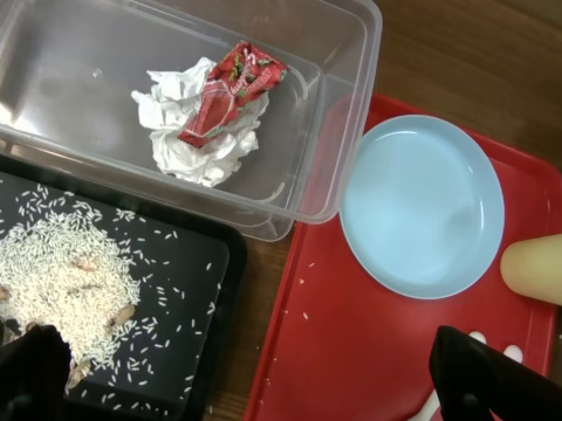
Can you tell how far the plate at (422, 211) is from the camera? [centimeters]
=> 39.4 cm
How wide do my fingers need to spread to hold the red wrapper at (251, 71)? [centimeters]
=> 4.1 cm
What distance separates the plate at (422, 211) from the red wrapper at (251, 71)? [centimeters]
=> 22.4 cm
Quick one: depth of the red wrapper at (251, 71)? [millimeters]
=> 354 mm
